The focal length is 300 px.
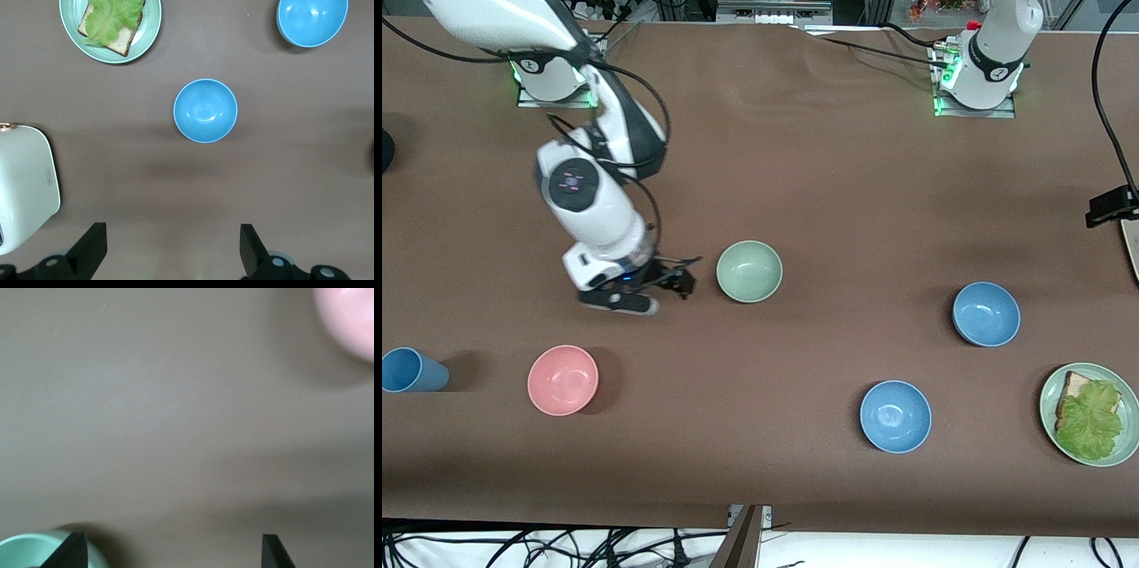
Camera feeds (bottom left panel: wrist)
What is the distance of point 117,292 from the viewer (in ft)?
1.020

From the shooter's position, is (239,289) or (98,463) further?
(98,463)

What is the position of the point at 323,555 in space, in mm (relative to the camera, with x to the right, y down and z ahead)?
(134, 126, 285)

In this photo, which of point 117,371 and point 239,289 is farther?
point 117,371

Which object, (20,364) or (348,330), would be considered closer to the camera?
(348,330)

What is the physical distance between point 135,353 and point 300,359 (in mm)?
165

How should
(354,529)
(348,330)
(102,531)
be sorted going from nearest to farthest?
(348,330), (354,529), (102,531)

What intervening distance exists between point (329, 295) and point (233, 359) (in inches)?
3.87

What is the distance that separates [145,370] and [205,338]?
69 mm

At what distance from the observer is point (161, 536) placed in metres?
0.312

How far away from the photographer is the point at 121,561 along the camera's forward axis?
321 mm

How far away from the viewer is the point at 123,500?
31.8cm

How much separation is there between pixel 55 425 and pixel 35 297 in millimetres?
140

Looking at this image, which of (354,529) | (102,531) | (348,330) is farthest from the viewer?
(102,531)

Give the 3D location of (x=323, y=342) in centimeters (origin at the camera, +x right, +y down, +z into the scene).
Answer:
(12.9, -8.1, 27.6)

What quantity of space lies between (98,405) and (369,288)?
284 mm

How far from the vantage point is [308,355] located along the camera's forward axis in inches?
10.98

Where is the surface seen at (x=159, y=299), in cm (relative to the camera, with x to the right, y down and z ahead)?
(-2.8, -13.0, 30.4)

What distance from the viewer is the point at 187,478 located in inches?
12.04

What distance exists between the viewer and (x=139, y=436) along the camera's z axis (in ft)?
1.026

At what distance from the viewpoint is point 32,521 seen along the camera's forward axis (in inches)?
13.29

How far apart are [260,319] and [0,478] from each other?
13.06 inches

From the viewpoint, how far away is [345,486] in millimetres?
279
